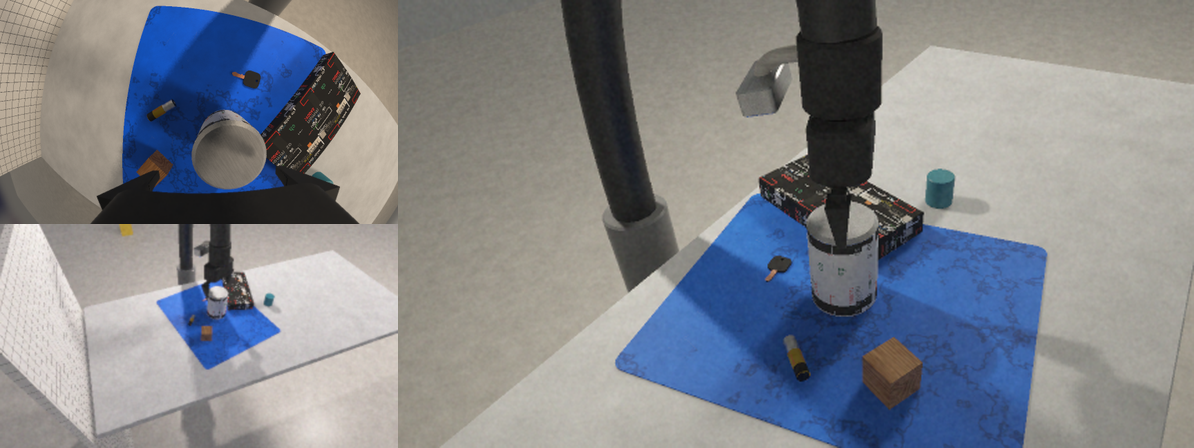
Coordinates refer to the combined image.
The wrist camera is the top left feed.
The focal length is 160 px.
**Question:** Determine the left-right offset of the battery @ [161, 110] from the fingertips. Measure in mm. Digits only. Use signs: + is right.
**Answer:** -85

**Question:** What's the left-right separation from the fingertips to the key @ [249, 78]? Measure in mm. Digits only. Count right as positive.
**Answer:** 53

**Question:** To center the box @ [311, 116] on the gripper's axis, what sideways and vertical motion is required? Measure in mm. Digits only. Count right and down as positive.
**Answer:** 150, -39

